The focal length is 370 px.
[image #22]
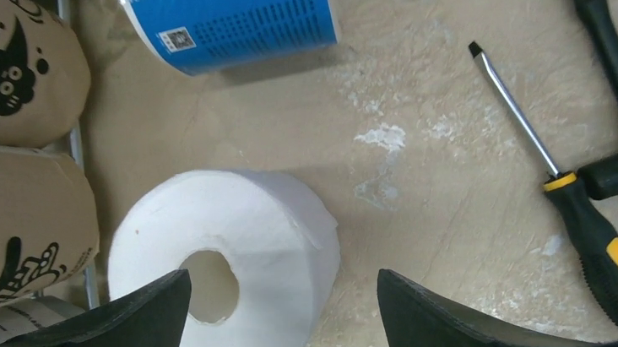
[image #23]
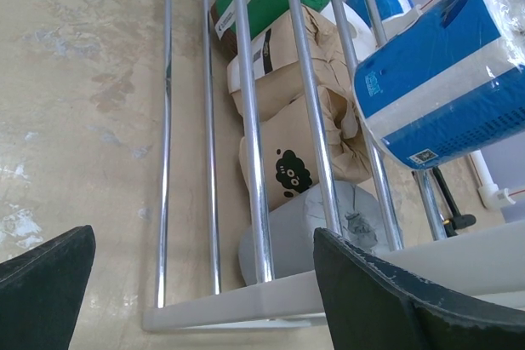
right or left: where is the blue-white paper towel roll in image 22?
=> Left
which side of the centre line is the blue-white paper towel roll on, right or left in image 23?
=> Right
